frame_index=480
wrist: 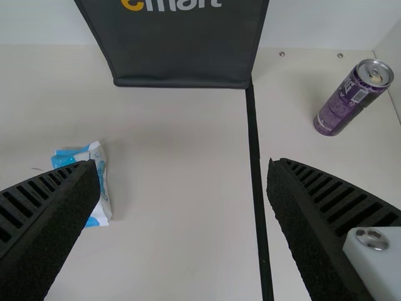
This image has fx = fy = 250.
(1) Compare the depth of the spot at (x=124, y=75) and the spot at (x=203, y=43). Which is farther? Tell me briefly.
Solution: Probably the spot at (x=124, y=75).
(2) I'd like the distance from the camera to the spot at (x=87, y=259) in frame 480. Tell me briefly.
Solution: I'd estimate 39.2 cm.
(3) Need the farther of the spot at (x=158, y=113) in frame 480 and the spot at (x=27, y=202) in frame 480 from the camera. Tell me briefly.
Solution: My answer is the spot at (x=158, y=113) in frame 480.
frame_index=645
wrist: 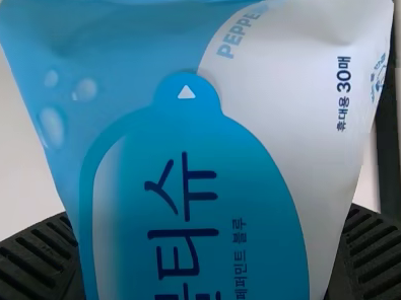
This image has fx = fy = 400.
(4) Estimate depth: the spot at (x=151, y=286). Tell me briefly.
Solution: Close to 7.6 cm.
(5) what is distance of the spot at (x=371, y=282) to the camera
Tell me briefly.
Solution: Somewhere near 7.3 cm.
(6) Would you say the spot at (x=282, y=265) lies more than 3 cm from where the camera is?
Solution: Yes.
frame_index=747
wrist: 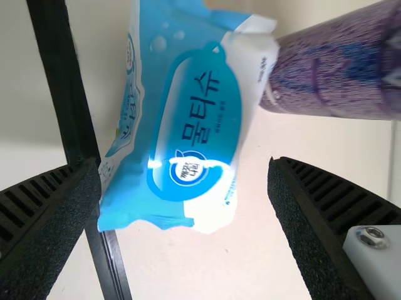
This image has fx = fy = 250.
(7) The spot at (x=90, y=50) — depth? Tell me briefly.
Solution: Maybe 14.8 cm.
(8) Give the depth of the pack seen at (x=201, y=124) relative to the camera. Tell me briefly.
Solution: That's 11.9 cm.
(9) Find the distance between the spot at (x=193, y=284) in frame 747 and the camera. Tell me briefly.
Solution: It's roughly 20.6 cm from the lens.
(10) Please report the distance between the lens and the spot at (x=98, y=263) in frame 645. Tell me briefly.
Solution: Its depth is about 7.6 cm.
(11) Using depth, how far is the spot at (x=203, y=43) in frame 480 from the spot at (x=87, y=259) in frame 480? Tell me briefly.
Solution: Approximately 41.8 cm.
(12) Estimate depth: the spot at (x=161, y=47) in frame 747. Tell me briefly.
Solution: The spot at (x=161, y=47) in frame 747 sits about 11.0 cm away.
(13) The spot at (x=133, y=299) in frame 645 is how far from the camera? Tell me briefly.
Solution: Somewhere near 7.7 cm.
